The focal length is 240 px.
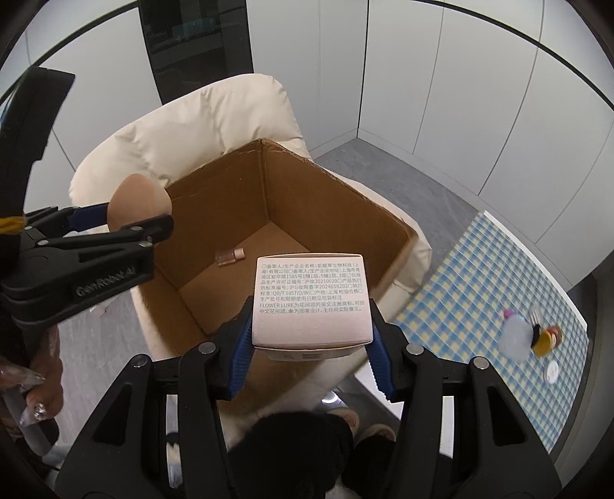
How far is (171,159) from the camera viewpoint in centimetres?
39.3

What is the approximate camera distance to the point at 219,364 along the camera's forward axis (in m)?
0.07

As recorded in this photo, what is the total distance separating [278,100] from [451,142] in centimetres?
103.6

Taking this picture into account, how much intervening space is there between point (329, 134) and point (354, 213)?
1.15 metres

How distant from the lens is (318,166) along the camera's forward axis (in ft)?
1.09

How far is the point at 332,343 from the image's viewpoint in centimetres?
8.8

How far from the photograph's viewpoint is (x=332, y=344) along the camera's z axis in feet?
0.29

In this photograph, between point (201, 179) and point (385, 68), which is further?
point (385, 68)

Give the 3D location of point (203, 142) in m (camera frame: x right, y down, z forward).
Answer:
(-0.218, -0.221, 0.423)

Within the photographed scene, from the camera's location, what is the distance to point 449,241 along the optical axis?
1018mm

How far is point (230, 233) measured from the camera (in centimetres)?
47.5

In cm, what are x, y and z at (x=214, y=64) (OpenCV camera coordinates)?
(-34.7, -67.8, 62.4)

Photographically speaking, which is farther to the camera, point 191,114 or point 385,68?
point 385,68

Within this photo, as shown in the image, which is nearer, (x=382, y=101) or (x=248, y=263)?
(x=248, y=263)

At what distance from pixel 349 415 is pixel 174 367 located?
2.456 ft

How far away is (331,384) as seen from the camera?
0.37 meters

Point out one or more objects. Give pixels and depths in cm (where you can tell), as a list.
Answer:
- cream padded chair [184, 127]: 38.5 cm
- small pinkish bottle [230, 258]: 48.0 cm
- dark glass door [196, 42]
- open cardboard box [333, 200]: 34.8 cm
- tan egg-shaped sponge [138, 202]

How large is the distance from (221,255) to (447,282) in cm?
46.6
